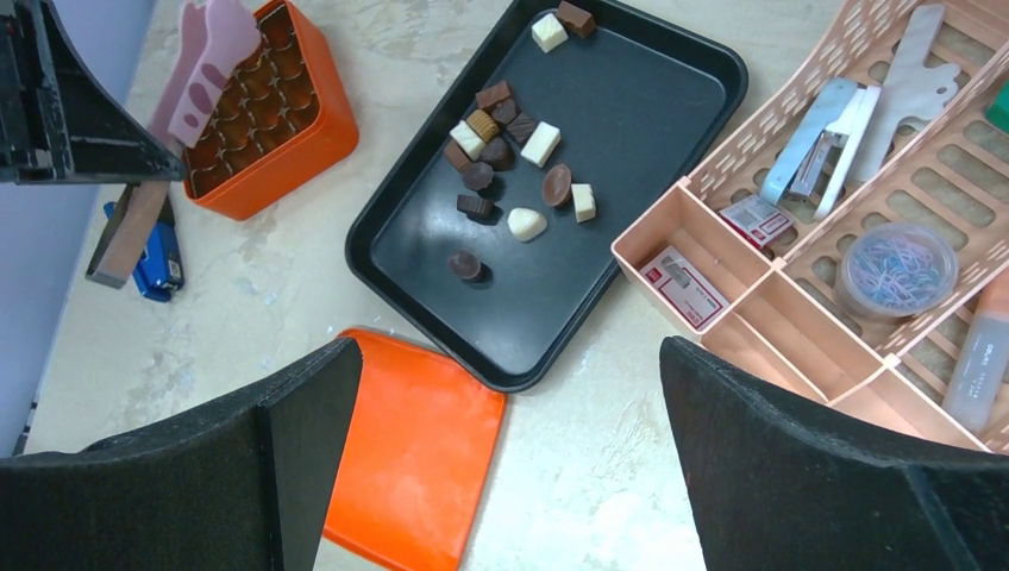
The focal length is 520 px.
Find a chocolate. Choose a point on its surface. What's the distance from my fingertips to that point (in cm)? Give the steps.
Where the fingertips would meet: pixel (508, 347), depth ≈ 15.0 cm
Chocolate: pixel (558, 175), depth ≈ 44.7 cm
Ahead = object depth − fingertip depth = 44.7 − 15.0 = 29.7 cm
Right of the fingertips ≈ 4.0 cm
Down from the fingertips ≈ -11.8 cm
Total distance = √(ahead² + right² + down²) = √(29.7² + 4.0² + (-11.8)²) = 32.2 cm
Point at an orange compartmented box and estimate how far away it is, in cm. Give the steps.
Position in the image: (282, 127)
Edge pixels: (234, 218), (325, 41)
Apparent size = √((325 − 234)² + (218 − 41)²) = 199 px
Real size ≈ 21.8 cm
Depth = focal length × real size / apparent size = 520 × 21.8 / 199 = 57.0 cm
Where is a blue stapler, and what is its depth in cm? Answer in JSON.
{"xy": [158, 278], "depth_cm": 57.0}
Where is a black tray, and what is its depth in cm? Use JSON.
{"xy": [635, 88], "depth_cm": 46.4}
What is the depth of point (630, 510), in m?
0.396
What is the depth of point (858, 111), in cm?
37.0
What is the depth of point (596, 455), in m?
0.412
